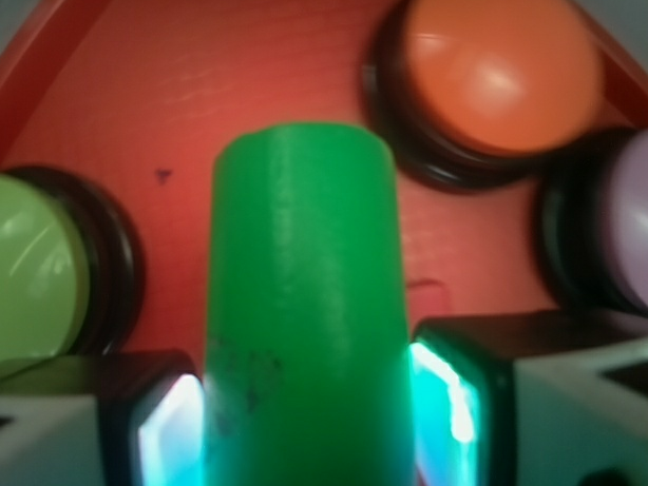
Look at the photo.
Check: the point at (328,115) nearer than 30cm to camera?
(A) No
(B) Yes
(B)
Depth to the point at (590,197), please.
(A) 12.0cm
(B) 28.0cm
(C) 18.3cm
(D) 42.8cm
(A)
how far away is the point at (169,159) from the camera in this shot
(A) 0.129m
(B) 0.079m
(A)
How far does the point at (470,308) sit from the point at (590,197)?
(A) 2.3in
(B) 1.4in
(A)
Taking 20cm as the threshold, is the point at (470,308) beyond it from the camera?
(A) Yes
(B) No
(B)
